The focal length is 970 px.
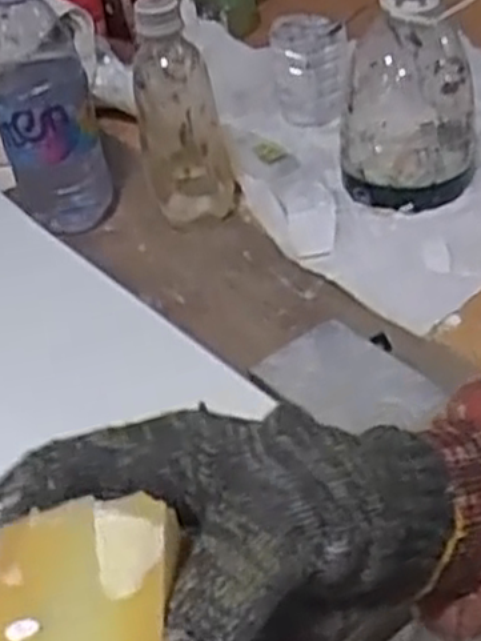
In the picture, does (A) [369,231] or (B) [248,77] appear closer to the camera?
(A) [369,231]

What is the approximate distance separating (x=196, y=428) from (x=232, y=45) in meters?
0.68

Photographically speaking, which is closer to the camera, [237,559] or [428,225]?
[237,559]

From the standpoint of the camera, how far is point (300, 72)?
795 millimetres

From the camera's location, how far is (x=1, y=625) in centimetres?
24.6

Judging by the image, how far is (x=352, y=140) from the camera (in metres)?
0.72

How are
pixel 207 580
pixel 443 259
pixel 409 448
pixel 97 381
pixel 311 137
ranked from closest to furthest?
pixel 207 580 < pixel 409 448 < pixel 443 259 < pixel 311 137 < pixel 97 381

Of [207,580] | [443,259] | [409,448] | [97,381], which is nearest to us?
[207,580]

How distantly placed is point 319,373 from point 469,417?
22.6cm

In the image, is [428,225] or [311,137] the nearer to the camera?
[428,225]

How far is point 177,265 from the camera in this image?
70.2 cm

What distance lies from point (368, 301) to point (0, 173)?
345 mm

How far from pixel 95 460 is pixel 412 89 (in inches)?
19.99

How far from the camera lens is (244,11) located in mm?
955

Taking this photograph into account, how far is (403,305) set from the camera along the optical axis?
2.095ft

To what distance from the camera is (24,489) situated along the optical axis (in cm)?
28.1

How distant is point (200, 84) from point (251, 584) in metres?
0.49

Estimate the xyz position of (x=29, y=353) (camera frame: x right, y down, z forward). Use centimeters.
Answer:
(-19.5, 3.1, 91.3)

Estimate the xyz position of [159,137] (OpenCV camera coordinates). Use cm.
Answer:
(-5.9, -13.3, 72.0)

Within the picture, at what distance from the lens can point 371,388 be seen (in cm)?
55.1

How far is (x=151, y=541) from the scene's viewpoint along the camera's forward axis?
0.835 ft

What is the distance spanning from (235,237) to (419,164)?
0.14 metres

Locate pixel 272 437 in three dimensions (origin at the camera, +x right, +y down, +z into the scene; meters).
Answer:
(0.010, 0.035, 0.291)
